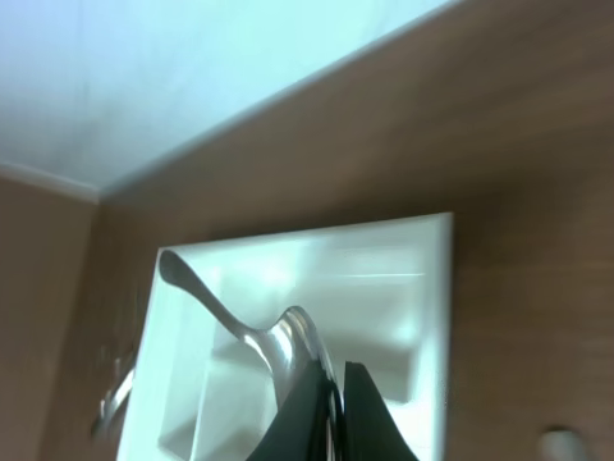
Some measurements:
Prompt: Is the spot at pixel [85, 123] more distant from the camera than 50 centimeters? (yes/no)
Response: Yes

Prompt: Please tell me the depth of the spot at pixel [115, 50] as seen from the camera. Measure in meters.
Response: Around 0.500 meters.

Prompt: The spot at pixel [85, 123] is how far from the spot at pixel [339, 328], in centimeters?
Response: Just about 58.9 centimeters.

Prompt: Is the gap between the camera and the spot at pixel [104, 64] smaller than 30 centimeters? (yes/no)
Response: No

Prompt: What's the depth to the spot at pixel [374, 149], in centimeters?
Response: Roughly 38.0 centimeters from the viewpoint.

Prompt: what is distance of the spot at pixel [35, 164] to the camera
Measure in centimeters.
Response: 95.0 centimeters or so.

